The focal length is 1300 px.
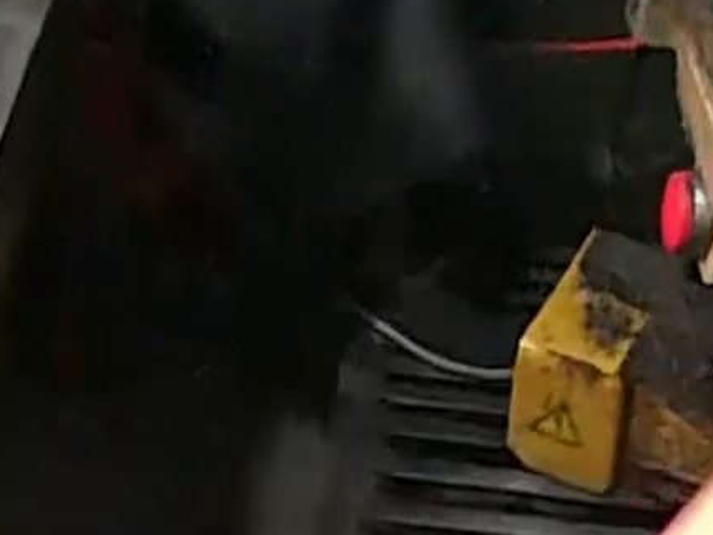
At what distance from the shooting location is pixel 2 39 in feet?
3.509

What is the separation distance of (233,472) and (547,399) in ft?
0.986

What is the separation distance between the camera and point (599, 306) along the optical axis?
1283 mm

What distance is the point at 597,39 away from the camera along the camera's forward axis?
146.0 cm

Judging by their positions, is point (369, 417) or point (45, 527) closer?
point (45, 527)

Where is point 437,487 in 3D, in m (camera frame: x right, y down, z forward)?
(0.079, 0.214, 1.272)

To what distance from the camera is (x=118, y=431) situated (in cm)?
118.9

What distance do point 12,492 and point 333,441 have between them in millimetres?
302

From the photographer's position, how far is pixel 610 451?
4.079 ft

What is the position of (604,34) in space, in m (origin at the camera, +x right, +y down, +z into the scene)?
(0.279, -0.263, 1.457)

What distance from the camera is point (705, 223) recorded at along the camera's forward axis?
1.013 m

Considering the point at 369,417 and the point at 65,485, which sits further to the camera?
the point at 369,417

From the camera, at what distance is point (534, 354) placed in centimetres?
121.6

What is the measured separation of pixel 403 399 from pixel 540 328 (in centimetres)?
19.5

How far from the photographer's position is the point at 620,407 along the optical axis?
1221 millimetres

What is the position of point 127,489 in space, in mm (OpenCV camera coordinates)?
(-204, 197, 1161)

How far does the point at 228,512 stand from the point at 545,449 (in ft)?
1.021

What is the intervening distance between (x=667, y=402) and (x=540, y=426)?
122 millimetres

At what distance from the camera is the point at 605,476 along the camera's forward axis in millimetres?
1255

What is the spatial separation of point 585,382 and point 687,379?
102mm
